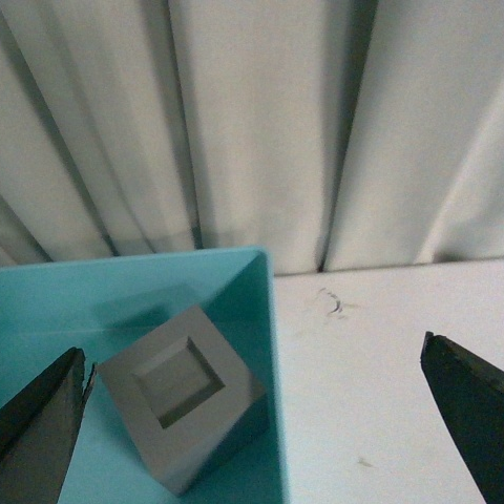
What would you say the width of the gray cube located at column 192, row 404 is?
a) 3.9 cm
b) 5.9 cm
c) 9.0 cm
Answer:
c)
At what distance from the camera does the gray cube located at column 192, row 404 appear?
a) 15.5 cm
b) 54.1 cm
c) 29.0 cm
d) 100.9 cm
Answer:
c)
